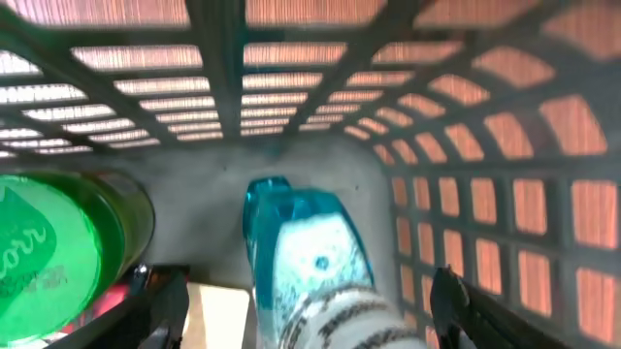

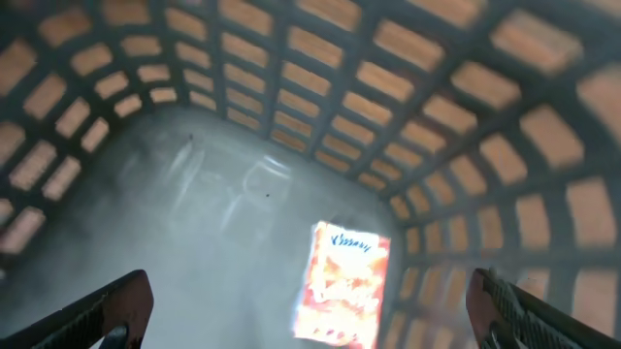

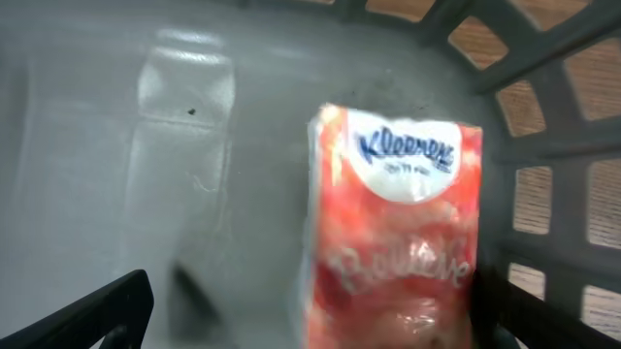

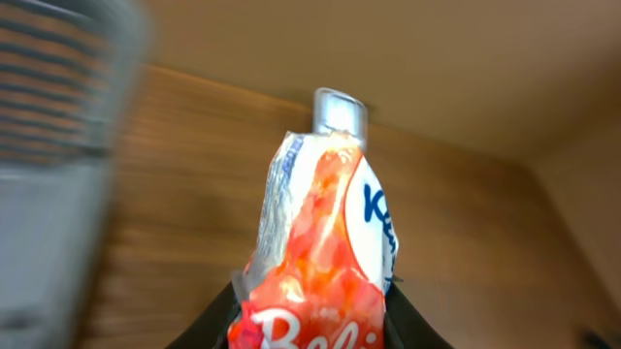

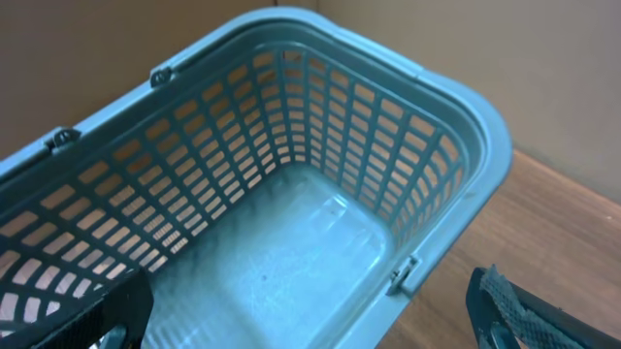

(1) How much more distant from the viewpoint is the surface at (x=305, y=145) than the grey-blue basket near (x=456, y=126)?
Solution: approx. 22.3 centimetres
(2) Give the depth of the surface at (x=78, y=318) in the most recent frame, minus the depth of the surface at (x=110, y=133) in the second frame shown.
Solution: -15.5 centimetres
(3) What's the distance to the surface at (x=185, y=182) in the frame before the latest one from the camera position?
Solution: approx. 48.4 centimetres
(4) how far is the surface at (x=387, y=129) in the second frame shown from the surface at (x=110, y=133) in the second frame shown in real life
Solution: approx. 19.1 centimetres
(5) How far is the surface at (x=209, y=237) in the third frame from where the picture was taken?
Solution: approx. 11.2 centimetres
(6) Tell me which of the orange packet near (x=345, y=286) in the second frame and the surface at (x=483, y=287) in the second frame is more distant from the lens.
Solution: the orange packet near (x=345, y=286) in the second frame
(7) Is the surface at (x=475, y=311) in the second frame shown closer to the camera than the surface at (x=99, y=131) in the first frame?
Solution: yep
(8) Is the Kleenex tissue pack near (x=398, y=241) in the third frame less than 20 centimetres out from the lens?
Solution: yep
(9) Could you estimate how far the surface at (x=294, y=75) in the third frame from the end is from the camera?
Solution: approx. 11.4 centimetres
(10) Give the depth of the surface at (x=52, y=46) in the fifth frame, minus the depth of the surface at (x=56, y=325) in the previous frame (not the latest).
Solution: 8.6 centimetres
